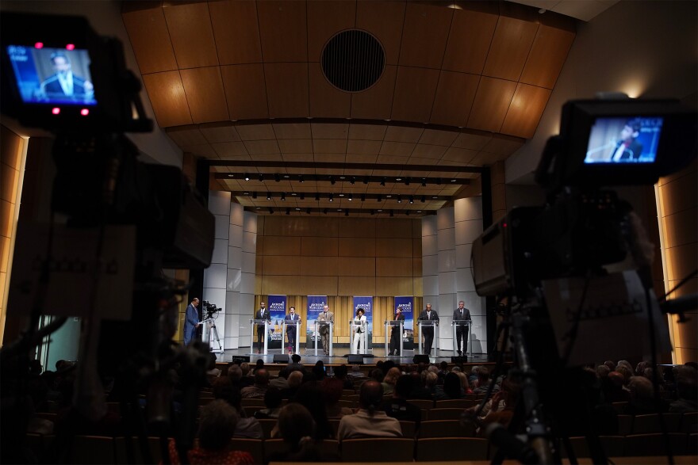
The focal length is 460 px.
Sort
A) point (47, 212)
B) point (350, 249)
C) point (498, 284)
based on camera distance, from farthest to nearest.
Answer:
point (350, 249) > point (498, 284) > point (47, 212)

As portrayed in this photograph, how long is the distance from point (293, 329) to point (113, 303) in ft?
40.7

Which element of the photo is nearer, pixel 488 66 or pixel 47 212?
pixel 47 212

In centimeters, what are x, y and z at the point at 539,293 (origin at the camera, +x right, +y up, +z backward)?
(60, -19, -146)

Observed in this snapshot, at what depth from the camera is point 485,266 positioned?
1.81m

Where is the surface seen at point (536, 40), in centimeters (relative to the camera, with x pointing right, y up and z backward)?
(347, 357, -855)

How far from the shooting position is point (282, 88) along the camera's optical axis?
9.18 meters

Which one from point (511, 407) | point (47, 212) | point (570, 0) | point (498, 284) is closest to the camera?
point (47, 212)

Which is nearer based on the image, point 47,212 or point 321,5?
point 47,212

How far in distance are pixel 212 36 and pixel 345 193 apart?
717 centimetres

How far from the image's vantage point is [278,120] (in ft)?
32.2

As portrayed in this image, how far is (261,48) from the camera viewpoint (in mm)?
8484

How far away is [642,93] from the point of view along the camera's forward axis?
692 centimetres

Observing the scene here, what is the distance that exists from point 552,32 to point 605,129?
27.8 ft

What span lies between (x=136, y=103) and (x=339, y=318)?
1685cm

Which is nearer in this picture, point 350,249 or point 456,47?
point 456,47

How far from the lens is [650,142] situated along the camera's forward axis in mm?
1347

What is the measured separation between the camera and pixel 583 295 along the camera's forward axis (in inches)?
53.1

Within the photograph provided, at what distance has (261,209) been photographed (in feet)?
53.7

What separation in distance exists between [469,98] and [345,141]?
2.88 meters

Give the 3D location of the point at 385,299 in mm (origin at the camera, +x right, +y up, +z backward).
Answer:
(1436, -2625, -17984)

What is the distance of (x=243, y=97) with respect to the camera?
938 centimetres

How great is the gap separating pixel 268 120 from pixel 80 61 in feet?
29.0
